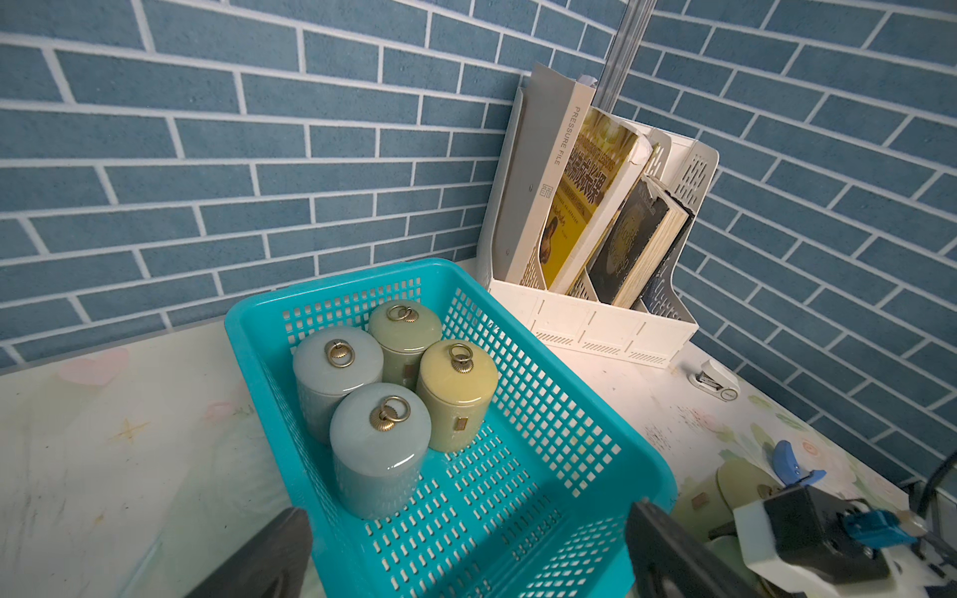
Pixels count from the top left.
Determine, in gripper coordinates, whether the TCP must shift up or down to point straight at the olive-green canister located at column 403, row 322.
Down
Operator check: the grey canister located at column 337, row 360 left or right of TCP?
Left
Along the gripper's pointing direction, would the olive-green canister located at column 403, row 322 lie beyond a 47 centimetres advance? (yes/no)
No
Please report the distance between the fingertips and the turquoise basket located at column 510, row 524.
27.1 centimetres
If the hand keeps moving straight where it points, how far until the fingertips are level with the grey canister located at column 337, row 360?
19.3 centimetres
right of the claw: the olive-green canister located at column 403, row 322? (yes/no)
No
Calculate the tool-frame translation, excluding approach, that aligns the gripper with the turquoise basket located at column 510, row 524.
Right: 4.1 centimetres / down: 22.5 centimetres
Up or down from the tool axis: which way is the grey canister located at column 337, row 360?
Down
